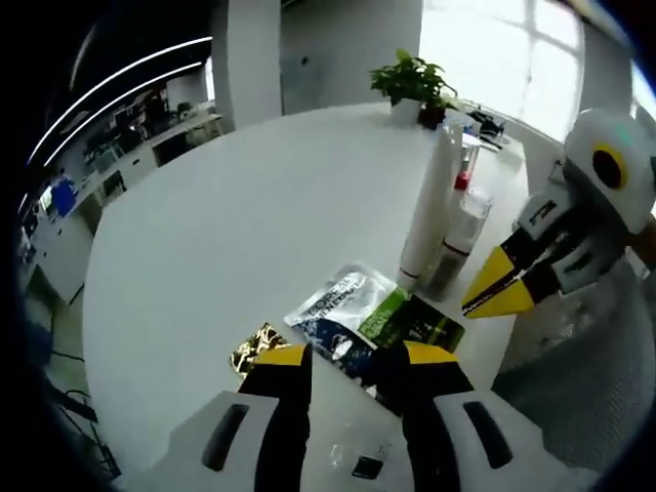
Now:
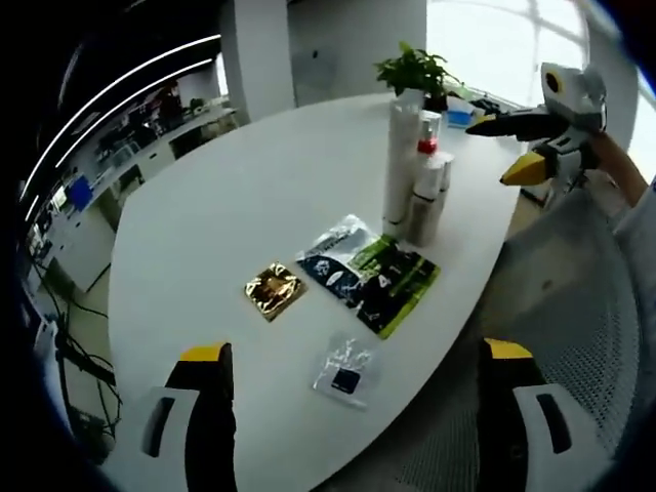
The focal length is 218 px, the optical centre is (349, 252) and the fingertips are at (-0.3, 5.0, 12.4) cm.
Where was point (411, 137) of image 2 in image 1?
[450, 173]
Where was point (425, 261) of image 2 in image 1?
[448, 321]
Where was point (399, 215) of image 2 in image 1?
[421, 268]
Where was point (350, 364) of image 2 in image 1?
[371, 453]
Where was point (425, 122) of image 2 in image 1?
[463, 149]
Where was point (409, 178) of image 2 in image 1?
[441, 224]
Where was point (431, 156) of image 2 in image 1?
[466, 194]
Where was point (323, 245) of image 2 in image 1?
[324, 303]
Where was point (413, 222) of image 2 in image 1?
[437, 276]
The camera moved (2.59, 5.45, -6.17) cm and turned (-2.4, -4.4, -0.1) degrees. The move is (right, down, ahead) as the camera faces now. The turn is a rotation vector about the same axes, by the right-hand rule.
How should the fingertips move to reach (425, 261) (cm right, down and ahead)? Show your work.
In image 1: (448, 321)
Lens distortion: too large to triangulate
Estimated depth ≈ 26.8 cm
Right of the camera ≈ 9.9 cm
Down from the camera ≈ 1.2 cm
From the fingertips = (right, down, depth) - fingertips = (9.9, 1.2, 26.8) - (-0.3, 5.0, 12.4) = (10.2, -3.8, 14.4) cm
Between the fingers? no
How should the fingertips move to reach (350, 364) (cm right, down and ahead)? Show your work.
In image 1: (371, 453)
Lens distortion: too large to triangulate
Estimated depth ≈ 19.2 cm
Right of the camera ≈ 0.1 cm
Down from the camera ≈ 10.9 cm
From the fingertips = (right, down, depth) - fingertips = (0.1, 10.9, 19.2) - (-0.3, 5.0, 12.4) = (0.4, 5.9, 6.8) cm
Between the fingers? no
